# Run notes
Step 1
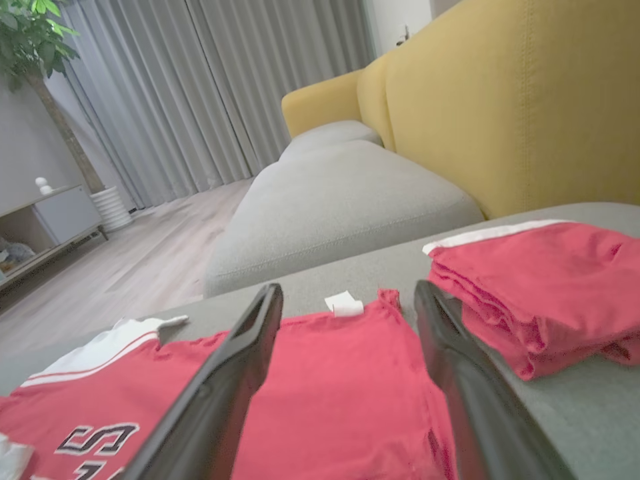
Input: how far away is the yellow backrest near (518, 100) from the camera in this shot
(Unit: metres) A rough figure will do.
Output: 0.5 meters
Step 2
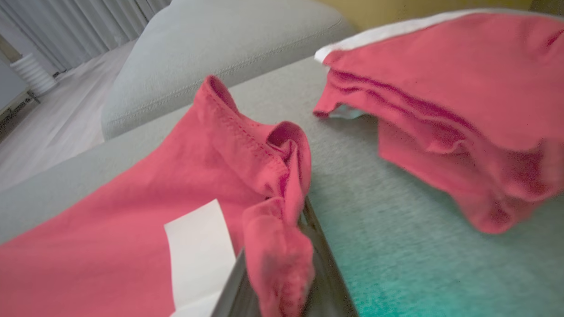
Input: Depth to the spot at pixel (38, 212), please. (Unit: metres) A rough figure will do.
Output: 0.2 meters
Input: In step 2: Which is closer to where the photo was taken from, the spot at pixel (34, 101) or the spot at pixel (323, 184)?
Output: the spot at pixel (323, 184)
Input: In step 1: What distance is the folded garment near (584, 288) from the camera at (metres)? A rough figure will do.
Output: 0.2 meters
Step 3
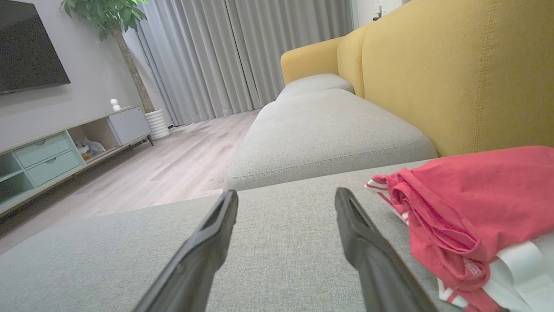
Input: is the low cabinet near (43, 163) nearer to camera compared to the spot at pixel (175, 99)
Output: yep
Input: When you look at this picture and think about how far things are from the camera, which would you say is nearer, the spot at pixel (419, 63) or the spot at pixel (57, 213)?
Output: the spot at pixel (419, 63)
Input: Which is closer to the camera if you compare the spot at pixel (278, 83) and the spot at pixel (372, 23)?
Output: the spot at pixel (372, 23)
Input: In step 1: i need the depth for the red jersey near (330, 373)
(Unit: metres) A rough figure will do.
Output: 0.2 meters
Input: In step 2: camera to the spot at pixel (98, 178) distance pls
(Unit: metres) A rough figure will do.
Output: 0.2 meters
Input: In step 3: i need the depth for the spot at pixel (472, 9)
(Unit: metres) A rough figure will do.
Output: 0.4 meters
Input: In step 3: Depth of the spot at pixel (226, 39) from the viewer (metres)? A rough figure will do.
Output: 3.5 meters
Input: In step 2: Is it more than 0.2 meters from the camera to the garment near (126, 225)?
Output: nope
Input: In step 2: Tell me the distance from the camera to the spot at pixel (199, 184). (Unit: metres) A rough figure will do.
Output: 0.1 meters
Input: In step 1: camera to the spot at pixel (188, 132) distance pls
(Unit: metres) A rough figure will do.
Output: 3.6 meters
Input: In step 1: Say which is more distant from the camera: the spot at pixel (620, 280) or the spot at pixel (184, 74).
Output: the spot at pixel (184, 74)
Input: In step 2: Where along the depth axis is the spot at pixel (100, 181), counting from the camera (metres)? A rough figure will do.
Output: 0.2 meters
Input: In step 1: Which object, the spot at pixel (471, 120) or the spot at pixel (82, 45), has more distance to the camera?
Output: the spot at pixel (82, 45)
